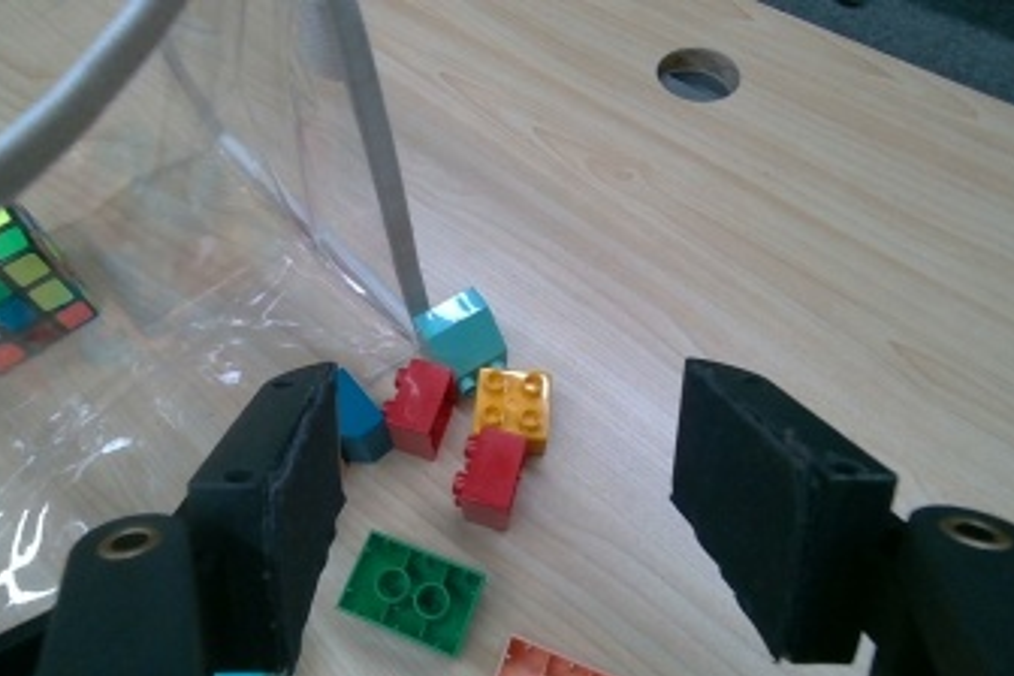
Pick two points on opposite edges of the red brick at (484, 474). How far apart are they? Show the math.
Physical size ≈ 2.2 cm
Edges: (463, 468), (518, 485)
Size in the image = √((518 − 463)² + (485 − 468)²) = 58 px
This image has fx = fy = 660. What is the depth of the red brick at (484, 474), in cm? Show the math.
Depth = focal length × physical size ÷ size in the image = 660 × 2.2 ÷ 58 = 25.0 cm
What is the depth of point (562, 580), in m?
0.263
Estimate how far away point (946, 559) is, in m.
0.061
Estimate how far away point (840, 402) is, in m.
0.292
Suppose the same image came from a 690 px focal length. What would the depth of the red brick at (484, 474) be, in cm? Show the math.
Depth = focal length × physical size ÷ size in the image = 690 × 2.2 ÷ 58 = 26.2 cm
